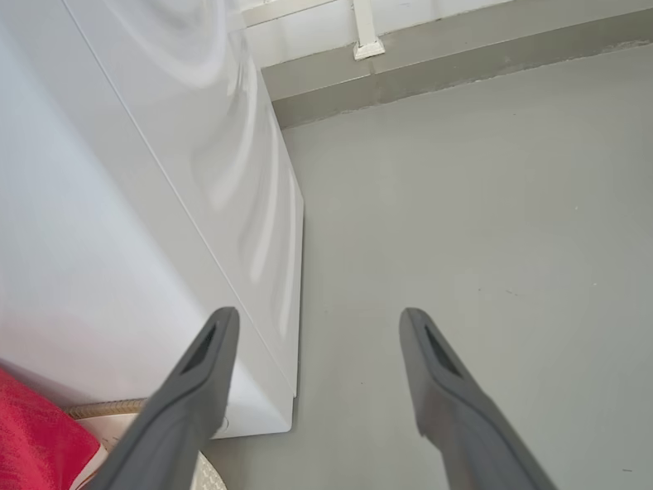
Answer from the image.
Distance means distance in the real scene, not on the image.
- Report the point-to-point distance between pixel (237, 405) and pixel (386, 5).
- The direct distance between pixel (237, 405) and pixel (386, 5) works out to 1024 millimeters.
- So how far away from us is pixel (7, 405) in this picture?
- Relative to the camera, pixel (7, 405) sits at a depth of 301 millimeters.
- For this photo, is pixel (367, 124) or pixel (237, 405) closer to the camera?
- Of pixel (237, 405) and pixel (367, 124), the one nearer the lens is pixel (237, 405).
